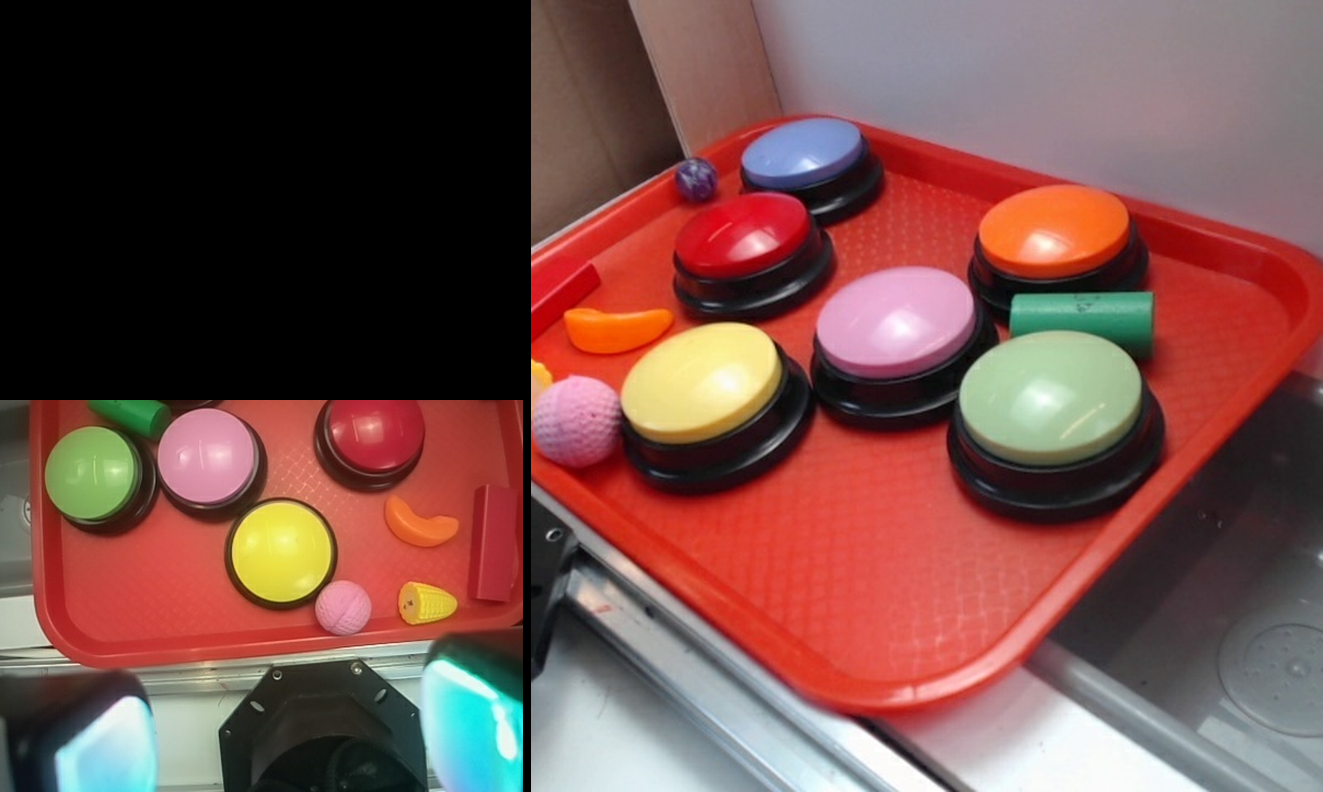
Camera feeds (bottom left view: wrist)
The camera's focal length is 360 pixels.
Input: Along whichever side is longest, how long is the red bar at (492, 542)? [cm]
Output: Around 9 cm, longest side.
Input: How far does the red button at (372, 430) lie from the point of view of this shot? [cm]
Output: I'd estimate 26 cm.
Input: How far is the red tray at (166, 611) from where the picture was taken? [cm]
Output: Close to 29 cm.
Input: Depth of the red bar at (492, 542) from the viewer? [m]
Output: That's 0.29 m.
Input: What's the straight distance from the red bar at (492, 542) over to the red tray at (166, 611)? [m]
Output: Approximately 0.27 m.
